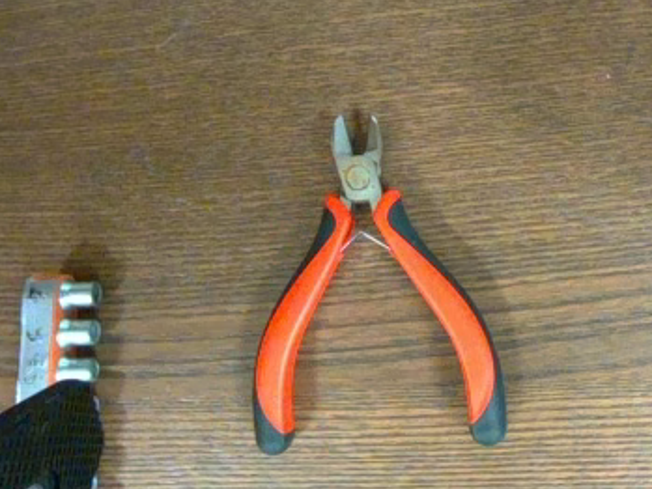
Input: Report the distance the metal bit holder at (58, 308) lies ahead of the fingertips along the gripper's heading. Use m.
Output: 0.089
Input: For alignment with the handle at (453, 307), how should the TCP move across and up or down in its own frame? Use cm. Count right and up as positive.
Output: +1.9, -3.7
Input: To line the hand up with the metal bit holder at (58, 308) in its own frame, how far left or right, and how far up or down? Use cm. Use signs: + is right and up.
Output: -10.8, -4.8
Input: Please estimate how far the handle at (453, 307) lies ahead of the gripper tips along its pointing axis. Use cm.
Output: 7.7
